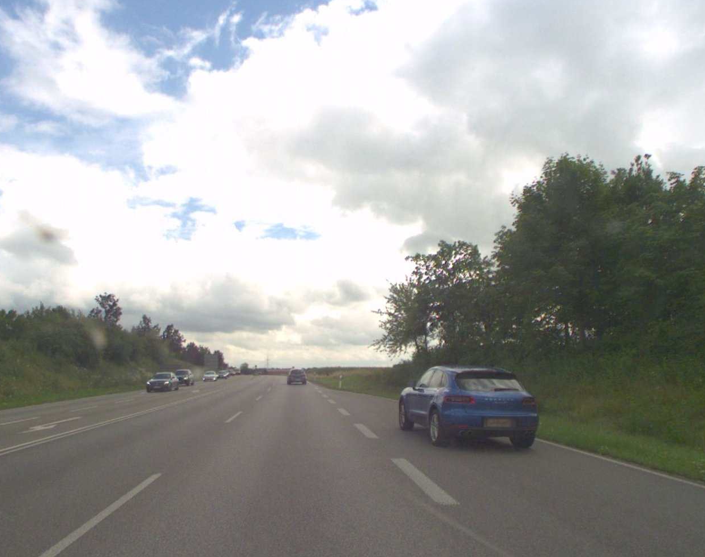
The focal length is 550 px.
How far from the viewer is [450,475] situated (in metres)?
7.61

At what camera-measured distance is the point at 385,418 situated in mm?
16600

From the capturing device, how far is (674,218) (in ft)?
74.8

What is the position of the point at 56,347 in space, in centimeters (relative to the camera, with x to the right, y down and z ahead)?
(-2474, 550, 4292)

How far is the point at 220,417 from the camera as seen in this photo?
16603 mm

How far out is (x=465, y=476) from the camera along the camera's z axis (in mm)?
7555

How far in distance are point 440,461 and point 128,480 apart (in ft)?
15.8

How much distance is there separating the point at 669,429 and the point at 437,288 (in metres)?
23.4

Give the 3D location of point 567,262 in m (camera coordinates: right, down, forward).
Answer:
(9.82, -0.57, 27.51)

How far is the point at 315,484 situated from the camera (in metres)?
6.88

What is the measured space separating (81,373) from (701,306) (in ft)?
139

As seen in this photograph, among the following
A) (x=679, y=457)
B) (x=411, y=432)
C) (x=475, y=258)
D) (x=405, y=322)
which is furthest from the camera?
(x=405, y=322)

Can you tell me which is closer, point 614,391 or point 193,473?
point 193,473

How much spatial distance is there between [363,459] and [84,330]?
44261mm

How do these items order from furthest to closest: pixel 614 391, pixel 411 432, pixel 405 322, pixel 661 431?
pixel 405 322 > pixel 614 391 > pixel 661 431 > pixel 411 432

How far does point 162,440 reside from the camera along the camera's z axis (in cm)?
1107

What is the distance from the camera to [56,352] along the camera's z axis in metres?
43.0

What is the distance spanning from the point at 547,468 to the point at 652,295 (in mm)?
15841

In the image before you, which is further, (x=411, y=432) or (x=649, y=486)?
(x=411, y=432)

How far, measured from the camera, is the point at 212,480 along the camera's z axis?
6.96 meters

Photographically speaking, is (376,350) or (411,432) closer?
(411,432)

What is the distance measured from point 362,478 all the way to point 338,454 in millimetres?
2161

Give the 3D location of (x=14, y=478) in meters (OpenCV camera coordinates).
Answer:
(-4.88, 2.81, 7.07)
